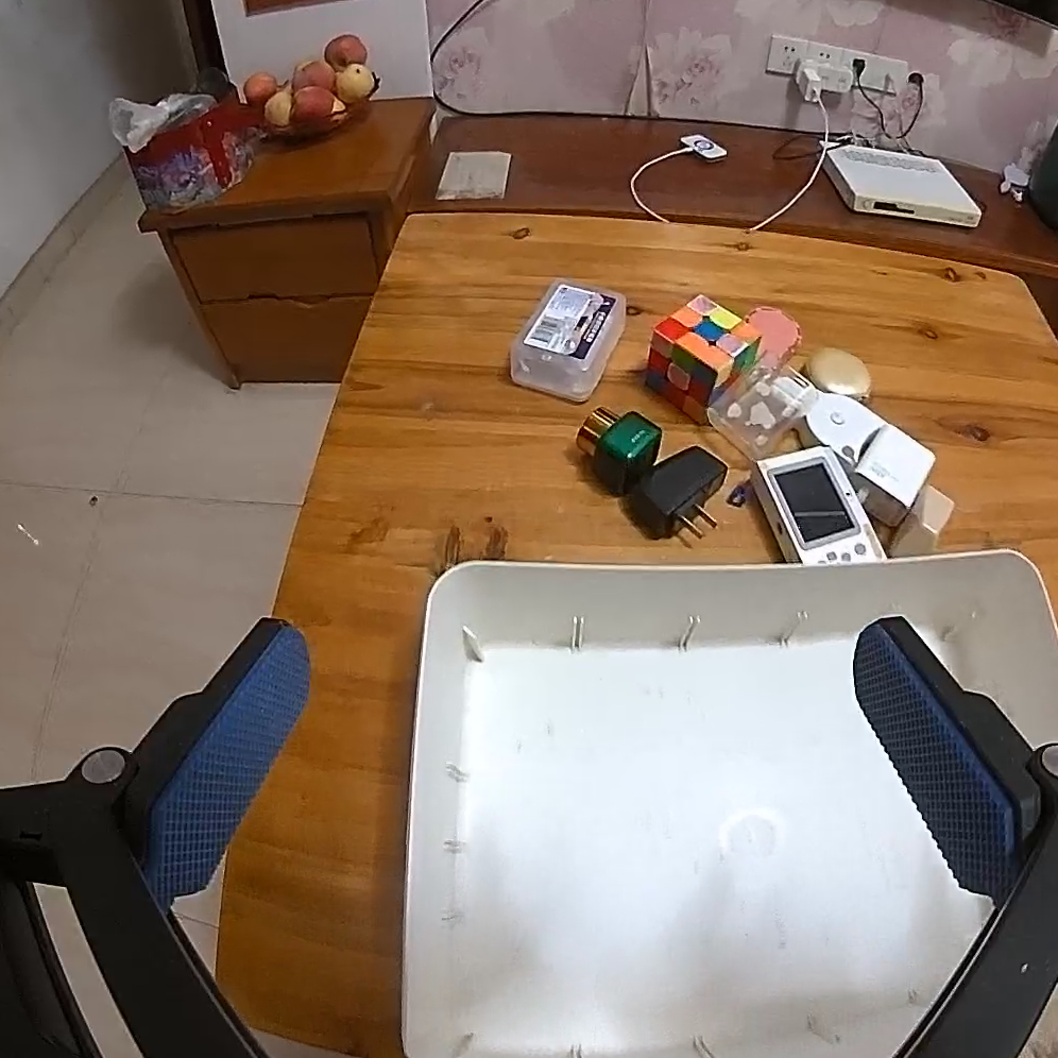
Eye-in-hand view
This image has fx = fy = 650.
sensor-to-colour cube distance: 410mm
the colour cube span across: 61mm
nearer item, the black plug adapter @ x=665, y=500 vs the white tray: the white tray
